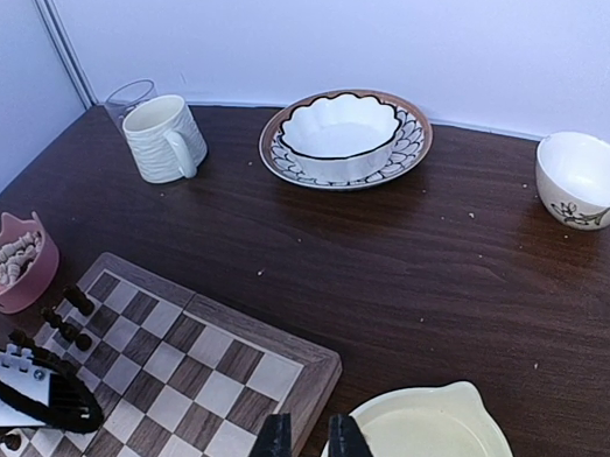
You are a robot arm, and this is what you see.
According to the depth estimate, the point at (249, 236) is 42.0 centimeters from the camera.
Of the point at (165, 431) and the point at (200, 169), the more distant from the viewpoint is the point at (200, 169).
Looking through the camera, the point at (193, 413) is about 26.8 centimeters away.
